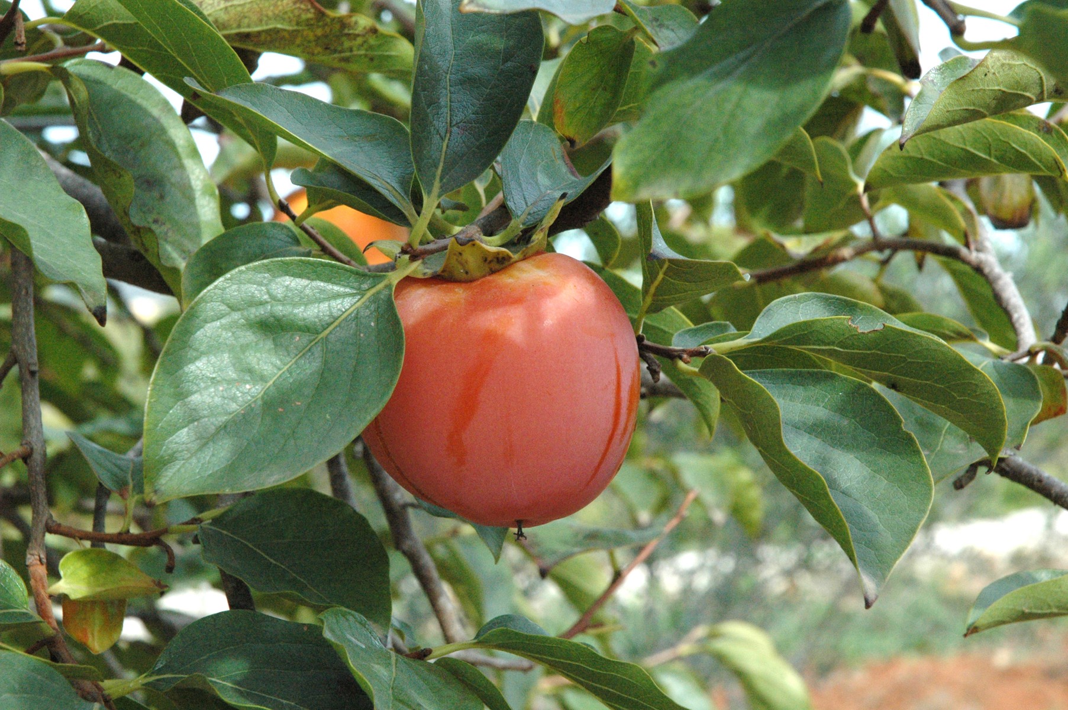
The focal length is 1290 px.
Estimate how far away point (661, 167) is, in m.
0.269
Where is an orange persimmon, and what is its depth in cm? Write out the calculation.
Position in the image: (510, 392)
Endpoints: (429, 501), (596, 274)
Size in pixels = √((596 - 429)² + (501 - 274)²) = 282 px
Actual size ≈ 7.3 cm
Distance from the camera = focal length × actual size / size in pixels = 1290 × 7.3 / 282 = 33.4 cm
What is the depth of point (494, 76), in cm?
35.0
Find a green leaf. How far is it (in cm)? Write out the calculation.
Position in the image: (889, 358)
Endpoints: (771, 305), (1004, 415)
Size in pixels = √((1004 - 771)² + (415 - 305)²) = 258 px
Actual size ≈ 7.0 cm
Distance from the camera = focal length × actual size / size in pixels = 1290 × 7.0 / 258 = 35.0 cm
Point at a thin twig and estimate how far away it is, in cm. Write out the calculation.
Position in the image: (36, 460)
Endpoints: (14, 249), (81, 694)
Size in pixels = √((81 - 14)² + (694 - 249)²) = 450 px
Actual size ≈ 13.5 cm
Distance from the camera = focal length × actual size / size in pixels = 1290 × 13.5 / 450 = 38.7 cm
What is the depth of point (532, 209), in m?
0.347
